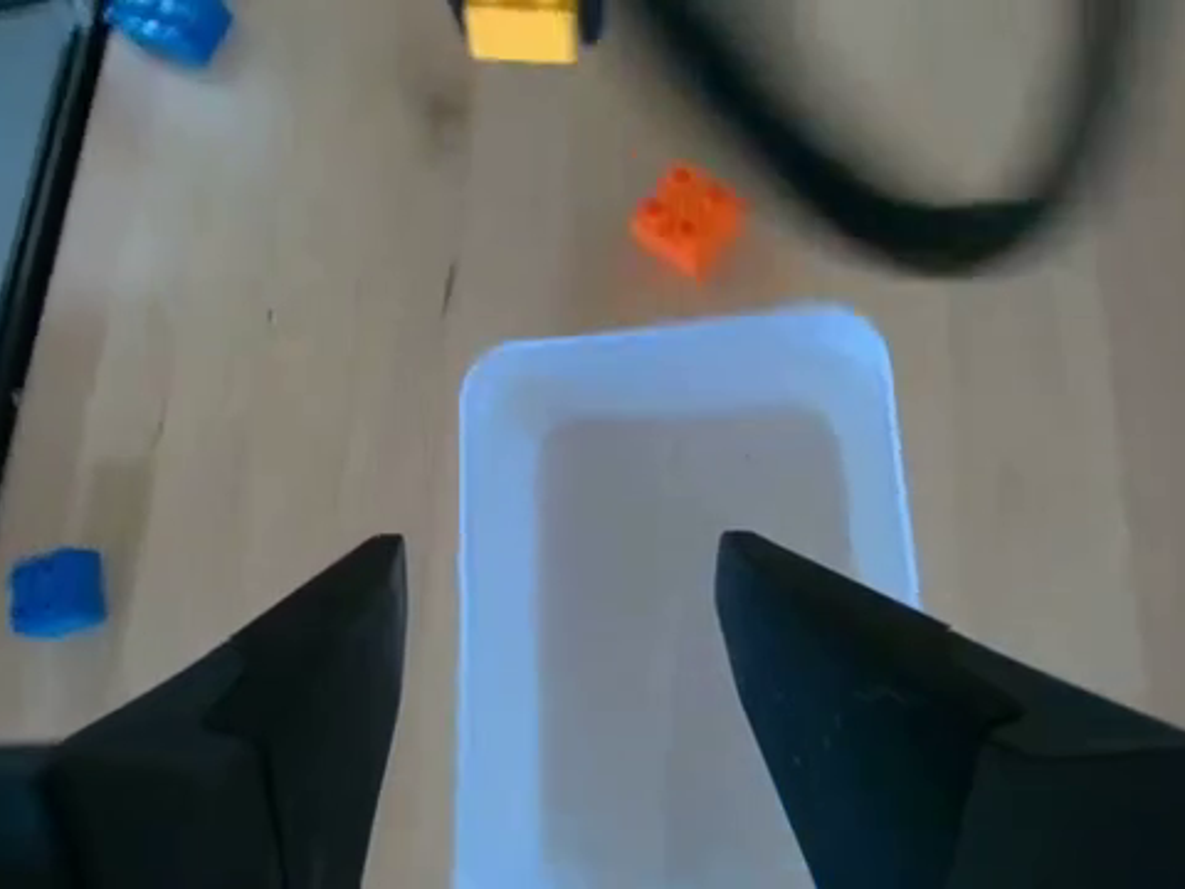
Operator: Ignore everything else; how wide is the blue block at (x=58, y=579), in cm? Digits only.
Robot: 3.8
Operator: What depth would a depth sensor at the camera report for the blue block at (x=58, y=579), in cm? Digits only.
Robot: 34.4
